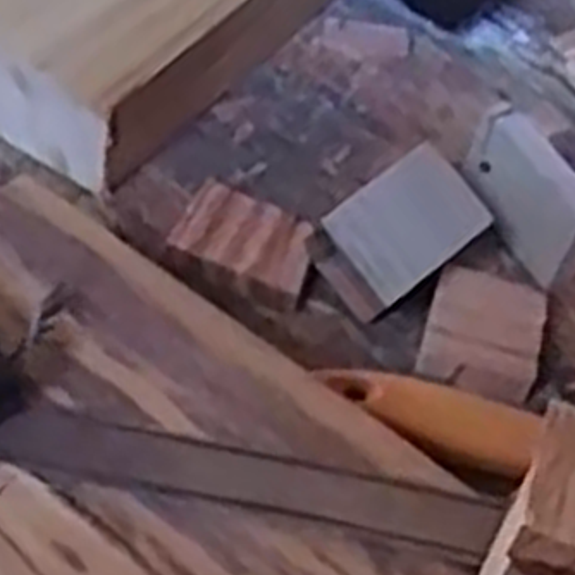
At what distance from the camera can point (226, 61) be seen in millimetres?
476

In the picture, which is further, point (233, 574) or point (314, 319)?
point (314, 319)

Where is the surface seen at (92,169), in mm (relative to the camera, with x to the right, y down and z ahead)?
(-63, -38, 432)

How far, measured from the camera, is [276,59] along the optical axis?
512 millimetres

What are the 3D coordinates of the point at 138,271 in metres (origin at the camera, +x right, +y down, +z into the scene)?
(-0.041, -0.004, 0.367)

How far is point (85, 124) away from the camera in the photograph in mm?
422

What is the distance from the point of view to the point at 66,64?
42.3cm

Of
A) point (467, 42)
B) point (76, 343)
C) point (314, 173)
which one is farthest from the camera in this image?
point (467, 42)

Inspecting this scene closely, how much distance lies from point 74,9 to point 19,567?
21.8 cm

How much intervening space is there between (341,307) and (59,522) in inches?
5.87

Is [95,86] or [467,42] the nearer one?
[95,86]

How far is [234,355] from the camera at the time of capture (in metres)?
0.35

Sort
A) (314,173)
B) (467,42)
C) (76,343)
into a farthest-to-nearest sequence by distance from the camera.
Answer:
(467,42) → (314,173) → (76,343)

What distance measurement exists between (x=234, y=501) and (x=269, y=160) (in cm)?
18.2

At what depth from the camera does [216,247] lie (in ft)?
1.37

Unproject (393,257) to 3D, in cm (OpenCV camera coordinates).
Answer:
(3.1, -0.9, 40.2)

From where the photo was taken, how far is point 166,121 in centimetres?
45.8

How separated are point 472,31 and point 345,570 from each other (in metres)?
0.29

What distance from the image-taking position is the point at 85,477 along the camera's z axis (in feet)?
1.03

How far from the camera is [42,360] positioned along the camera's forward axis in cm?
33.6

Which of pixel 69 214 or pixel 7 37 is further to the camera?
pixel 7 37

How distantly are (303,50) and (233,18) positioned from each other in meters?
0.06

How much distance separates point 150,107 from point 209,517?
0.18 m
